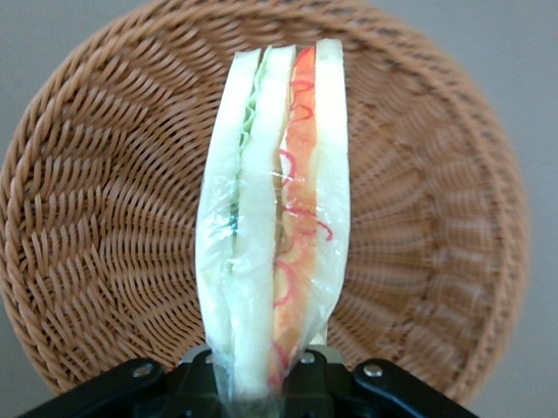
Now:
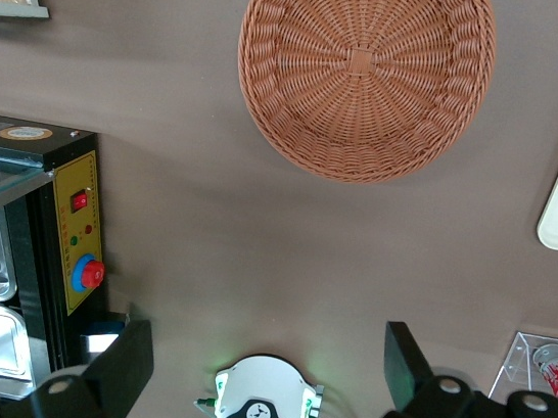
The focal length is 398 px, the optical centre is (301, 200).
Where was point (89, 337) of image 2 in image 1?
out of view
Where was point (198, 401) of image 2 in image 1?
out of view
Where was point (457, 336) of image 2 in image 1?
out of view
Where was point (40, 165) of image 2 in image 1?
out of view
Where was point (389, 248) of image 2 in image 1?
out of view
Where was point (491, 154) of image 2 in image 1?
out of view
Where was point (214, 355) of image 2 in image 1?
out of view
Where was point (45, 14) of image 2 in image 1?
out of view
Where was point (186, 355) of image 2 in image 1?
out of view
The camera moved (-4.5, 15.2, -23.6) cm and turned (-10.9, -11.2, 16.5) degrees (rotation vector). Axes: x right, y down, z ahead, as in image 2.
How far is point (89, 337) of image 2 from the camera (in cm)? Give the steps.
In image 1: out of view, so can't triangulate
Depth by eye ≈ 62.4 cm
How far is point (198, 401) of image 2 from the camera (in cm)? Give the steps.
In image 1: out of view, so can't triangulate
Depth by eye ≈ 76.4 cm
